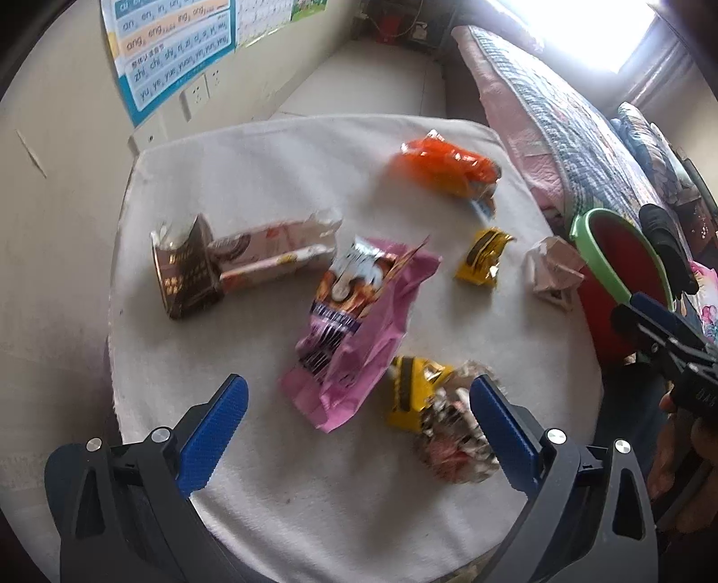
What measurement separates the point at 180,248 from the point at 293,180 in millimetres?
130

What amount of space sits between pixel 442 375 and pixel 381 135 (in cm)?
28.9

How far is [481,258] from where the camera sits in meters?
0.238

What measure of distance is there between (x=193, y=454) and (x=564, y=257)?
36.3cm

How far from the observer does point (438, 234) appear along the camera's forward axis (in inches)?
10.56

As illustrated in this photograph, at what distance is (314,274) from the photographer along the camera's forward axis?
0.747 ft

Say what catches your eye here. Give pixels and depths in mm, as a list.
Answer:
- white cloth-covered table (270, 179): 250 mm
- crumpled foil wrapper (453, 436): 158 mm
- small yellow wrapper (483, 263): 238 mm
- orange bag (449, 171): 260 mm
- pink bag (360, 323): 175 mm
- brown-and-pink carton (232, 264): 191 mm

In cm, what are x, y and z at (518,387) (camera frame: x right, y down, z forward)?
(15.8, 8.5, 23.4)

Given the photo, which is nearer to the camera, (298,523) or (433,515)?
(298,523)

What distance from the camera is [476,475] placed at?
0.481ft

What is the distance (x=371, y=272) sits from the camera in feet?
0.640

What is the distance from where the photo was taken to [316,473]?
0.178 m

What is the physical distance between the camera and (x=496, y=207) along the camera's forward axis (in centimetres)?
30.5

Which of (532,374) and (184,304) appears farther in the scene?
(532,374)

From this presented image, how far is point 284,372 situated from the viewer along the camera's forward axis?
0.198m

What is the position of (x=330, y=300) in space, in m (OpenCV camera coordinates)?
(-0.019, -0.001, 0.187)

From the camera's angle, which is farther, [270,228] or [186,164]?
[186,164]

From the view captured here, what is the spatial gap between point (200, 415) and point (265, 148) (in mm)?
286
